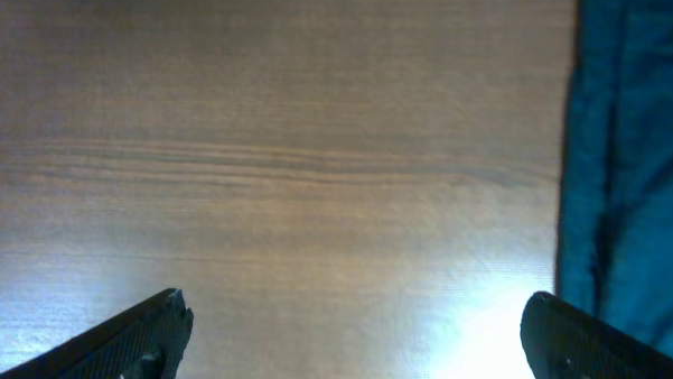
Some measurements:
Which direction, left or right, aligns the end effector with the navy garment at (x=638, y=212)?

right

Camera-to-navy garment range? Answer in centimeters. Just the number.

28.6

